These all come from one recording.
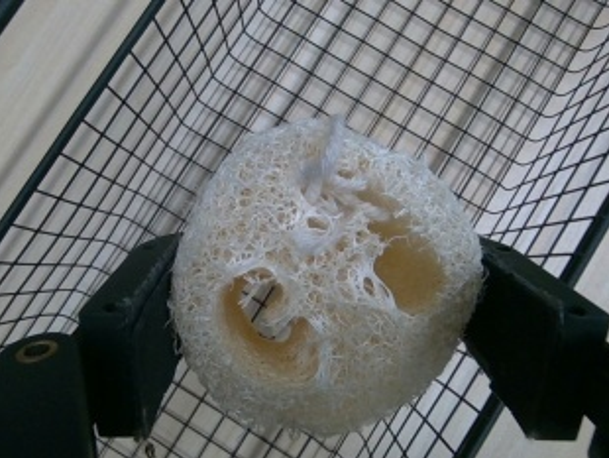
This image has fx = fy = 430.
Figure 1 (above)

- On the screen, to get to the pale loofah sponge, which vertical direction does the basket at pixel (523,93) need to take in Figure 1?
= down
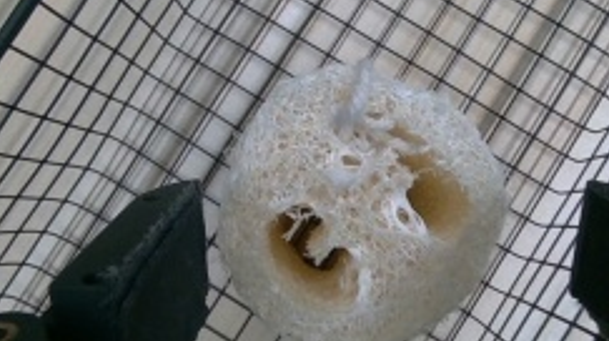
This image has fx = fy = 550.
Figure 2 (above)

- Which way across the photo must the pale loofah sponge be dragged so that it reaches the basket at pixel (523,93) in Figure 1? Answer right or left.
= right
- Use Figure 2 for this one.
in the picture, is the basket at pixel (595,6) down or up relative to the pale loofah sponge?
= up
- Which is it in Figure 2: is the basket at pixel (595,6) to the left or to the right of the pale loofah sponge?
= right
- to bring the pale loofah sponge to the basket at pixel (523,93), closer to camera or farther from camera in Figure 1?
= farther
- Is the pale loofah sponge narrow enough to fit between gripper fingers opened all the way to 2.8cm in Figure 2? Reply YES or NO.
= NO
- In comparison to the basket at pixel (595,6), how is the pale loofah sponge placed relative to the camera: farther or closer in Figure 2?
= closer
